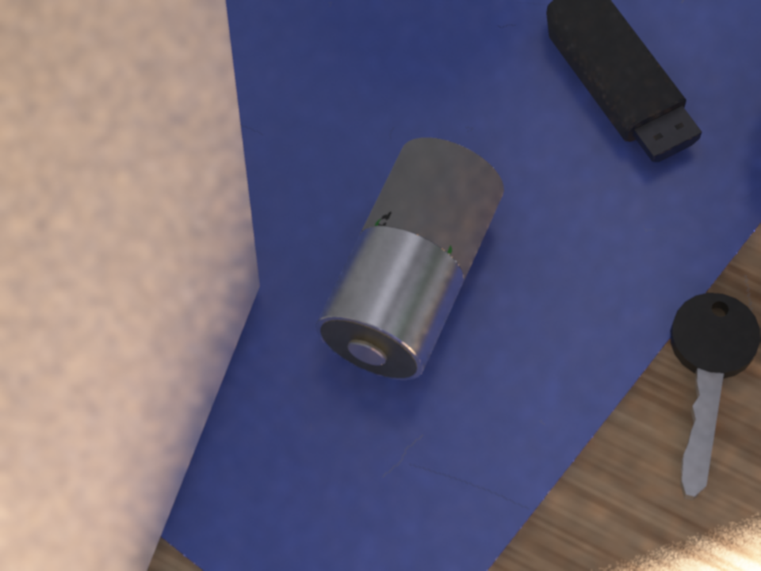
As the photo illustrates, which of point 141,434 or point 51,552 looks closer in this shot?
point 51,552

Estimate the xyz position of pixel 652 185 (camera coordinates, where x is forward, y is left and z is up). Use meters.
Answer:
(0.413, -0.066, 0.024)

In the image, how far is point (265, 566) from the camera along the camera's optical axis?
0.369 meters

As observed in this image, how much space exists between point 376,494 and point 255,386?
0.124 feet

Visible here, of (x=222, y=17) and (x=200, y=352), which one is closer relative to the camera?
(x=222, y=17)

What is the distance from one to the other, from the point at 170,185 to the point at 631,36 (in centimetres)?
16.4

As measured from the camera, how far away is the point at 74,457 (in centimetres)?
28.6

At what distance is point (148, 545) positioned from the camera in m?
0.360

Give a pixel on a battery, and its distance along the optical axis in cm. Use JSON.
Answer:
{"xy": [411, 258], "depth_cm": 37.4}

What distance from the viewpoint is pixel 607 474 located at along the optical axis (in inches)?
14.99

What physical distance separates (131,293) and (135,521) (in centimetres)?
6.9

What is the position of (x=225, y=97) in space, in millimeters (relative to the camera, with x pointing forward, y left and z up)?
(316, 29, 35)

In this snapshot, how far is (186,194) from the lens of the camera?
0.309 m

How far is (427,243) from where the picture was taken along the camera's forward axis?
376 millimetres

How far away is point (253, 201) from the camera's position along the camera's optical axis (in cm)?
41.0

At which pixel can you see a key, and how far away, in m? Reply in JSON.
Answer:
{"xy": [710, 363], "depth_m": 0.388}

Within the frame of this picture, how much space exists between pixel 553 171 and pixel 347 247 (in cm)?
5.4

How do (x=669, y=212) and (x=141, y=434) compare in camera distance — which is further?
(x=669, y=212)

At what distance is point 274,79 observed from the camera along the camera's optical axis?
42.5cm
